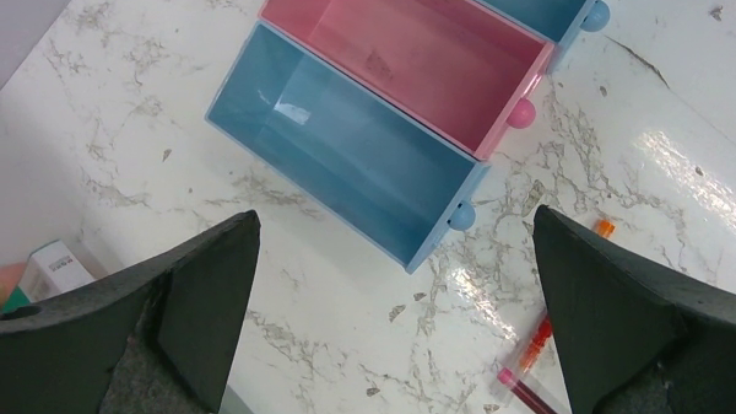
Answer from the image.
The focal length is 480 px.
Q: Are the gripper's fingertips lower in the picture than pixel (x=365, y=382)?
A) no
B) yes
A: A) no
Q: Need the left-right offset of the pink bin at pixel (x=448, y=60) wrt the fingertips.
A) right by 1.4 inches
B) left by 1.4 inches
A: A) right by 1.4 inches
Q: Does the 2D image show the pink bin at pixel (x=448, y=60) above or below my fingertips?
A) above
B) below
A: A) above
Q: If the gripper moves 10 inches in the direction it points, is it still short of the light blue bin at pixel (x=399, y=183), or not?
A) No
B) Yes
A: A) No
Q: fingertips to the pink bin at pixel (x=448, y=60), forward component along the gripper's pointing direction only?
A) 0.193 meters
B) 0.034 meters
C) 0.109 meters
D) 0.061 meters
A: A) 0.193 meters
